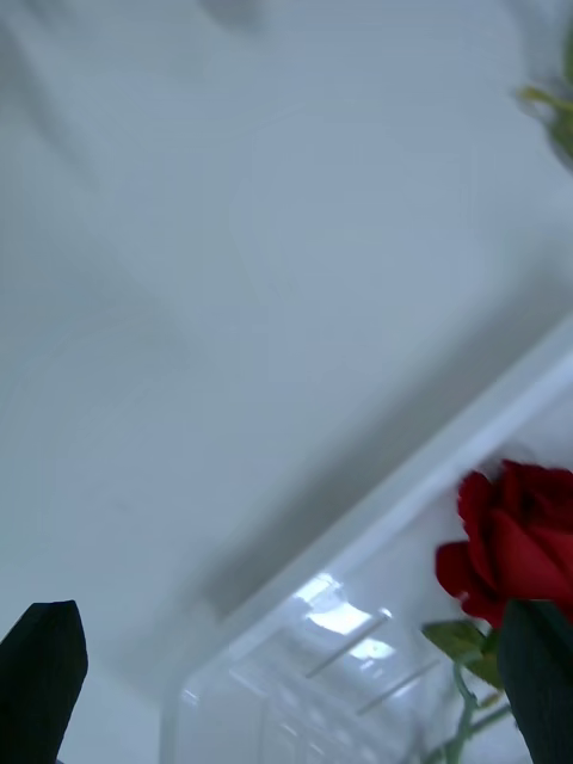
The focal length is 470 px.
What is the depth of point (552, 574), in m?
0.194
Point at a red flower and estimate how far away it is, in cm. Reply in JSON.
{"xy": [522, 531], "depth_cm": 19.5}
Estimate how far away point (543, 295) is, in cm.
22.5
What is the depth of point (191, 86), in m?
0.212
